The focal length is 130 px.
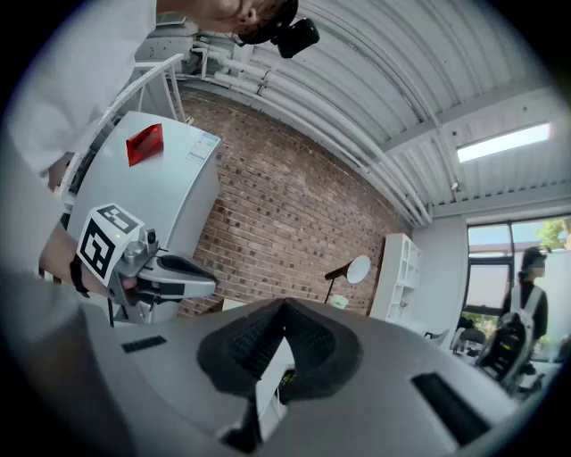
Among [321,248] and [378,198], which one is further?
[378,198]

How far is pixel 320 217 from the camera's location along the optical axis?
131.8 centimetres

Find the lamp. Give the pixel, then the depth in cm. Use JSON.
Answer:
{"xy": [355, 270], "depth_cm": 61.8}

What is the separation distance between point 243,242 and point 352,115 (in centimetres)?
182.8

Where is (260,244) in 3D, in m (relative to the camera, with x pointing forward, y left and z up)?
(1.061, 0.217, -0.130)

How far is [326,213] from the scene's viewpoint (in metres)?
1.356

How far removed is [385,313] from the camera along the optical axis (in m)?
1.271

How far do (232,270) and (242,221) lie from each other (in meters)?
0.387

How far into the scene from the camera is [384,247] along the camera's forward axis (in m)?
1.753

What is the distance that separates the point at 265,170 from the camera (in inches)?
44.58

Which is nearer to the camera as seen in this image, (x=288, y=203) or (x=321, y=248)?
(x=288, y=203)

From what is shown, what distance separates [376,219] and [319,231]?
104.9 cm

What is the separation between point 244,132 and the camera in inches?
42.55

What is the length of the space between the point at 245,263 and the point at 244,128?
124.6 centimetres

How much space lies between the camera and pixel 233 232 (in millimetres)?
987

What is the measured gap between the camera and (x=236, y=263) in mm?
977

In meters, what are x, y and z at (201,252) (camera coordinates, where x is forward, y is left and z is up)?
(0.881, 0.630, -0.177)

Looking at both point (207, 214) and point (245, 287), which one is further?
point (245, 287)
